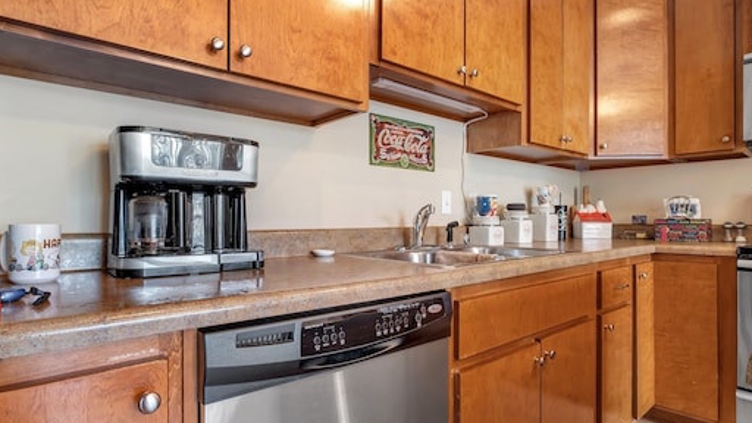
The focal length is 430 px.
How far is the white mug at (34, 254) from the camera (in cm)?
90.4
